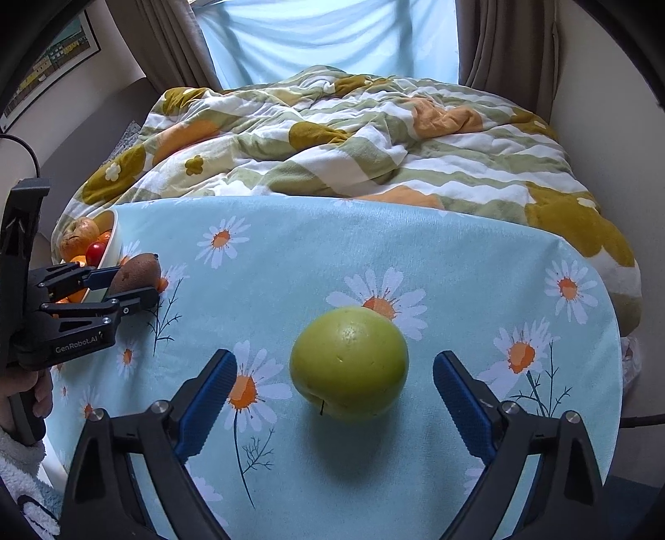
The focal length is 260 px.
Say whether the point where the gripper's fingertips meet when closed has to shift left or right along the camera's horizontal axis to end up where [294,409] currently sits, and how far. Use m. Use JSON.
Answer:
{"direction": "left", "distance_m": 0.023}

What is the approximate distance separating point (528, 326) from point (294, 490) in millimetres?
173

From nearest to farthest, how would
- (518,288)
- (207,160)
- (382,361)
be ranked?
(382,361) < (518,288) < (207,160)

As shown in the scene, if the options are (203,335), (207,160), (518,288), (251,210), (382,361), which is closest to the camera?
(382,361)

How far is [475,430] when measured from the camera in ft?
0.21

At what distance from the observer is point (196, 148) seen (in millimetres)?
603

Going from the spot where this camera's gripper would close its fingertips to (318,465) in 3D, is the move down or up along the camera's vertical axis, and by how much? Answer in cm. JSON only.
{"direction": "down", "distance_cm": 6.2}

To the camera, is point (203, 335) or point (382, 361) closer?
point (382, 361)

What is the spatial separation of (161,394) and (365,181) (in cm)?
44.7

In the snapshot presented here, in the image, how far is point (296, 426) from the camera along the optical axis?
0.416 feet

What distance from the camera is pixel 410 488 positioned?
0.10m

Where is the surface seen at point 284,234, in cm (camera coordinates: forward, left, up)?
(19.4, 3.7, 3.9)

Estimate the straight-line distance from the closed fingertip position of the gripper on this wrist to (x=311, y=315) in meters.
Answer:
0.04

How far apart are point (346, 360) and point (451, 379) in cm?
4.4

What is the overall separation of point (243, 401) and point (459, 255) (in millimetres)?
170

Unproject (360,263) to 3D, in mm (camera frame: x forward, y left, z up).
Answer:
(170, -18, 14)

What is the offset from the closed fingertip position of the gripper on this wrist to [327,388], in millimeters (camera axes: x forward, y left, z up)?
(-33, 3, -5)

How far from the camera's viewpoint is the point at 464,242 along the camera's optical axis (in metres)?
0.16

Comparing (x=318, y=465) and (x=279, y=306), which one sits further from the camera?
(x=279, y=306)

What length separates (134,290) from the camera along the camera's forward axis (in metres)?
0.16

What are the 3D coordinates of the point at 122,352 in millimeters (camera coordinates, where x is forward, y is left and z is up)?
(169, 191, -62)

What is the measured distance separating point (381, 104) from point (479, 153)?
331 millimetres

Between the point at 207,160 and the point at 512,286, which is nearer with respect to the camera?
the point at 512,286

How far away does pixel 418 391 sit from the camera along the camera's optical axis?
0.12m

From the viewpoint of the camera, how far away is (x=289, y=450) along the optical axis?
120mm

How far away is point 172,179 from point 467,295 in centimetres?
76.4

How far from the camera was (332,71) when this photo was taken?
81.4cm
